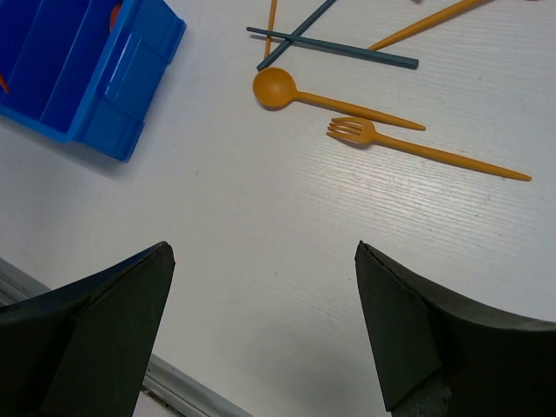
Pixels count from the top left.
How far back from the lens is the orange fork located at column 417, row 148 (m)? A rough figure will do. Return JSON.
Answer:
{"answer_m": 0.30}
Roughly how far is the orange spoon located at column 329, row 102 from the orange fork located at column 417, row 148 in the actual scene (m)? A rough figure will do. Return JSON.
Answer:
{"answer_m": 0.10}
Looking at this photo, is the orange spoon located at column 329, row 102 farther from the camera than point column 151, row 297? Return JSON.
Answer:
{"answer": true}
